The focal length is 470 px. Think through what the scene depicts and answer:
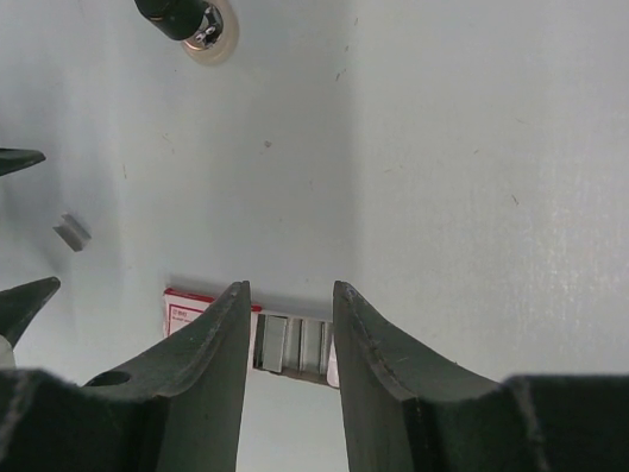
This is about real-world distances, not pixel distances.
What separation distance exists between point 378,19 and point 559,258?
16.1 cm

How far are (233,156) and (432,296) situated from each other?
14.7 cm

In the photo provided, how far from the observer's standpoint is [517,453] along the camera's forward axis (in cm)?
3.4

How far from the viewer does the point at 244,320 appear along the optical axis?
0.127 meters

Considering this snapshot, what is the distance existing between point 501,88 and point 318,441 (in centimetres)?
23.7

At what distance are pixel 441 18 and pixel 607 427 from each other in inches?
10.07

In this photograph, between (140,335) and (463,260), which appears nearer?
(463,260)

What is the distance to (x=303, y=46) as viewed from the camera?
0.888ft

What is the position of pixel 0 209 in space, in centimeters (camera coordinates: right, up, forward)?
(-24.5, 2.0, 35.0)

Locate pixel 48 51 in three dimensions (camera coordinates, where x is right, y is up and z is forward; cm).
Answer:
(-18.8, 13.0, 31.9)

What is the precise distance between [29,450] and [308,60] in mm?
266

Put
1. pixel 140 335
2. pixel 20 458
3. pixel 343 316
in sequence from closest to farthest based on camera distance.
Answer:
pixel 20 458 < pixel 343 316 < pixel 140 335

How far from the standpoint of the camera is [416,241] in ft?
0.878

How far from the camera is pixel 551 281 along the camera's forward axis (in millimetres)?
250

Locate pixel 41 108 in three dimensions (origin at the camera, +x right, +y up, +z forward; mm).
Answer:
(-198, 92, 325)

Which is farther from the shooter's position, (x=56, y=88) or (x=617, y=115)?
(x=56, y=88)

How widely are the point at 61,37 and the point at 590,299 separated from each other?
14.55 inches

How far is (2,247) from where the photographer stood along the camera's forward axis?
351 mm

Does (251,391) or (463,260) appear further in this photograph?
(251,391)

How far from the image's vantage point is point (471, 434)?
42mm

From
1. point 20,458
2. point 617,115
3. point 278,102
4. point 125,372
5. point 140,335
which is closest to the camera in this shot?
point 20,458

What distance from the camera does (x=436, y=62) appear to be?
0.252 m

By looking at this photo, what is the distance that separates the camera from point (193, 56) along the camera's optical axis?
11.23 inches
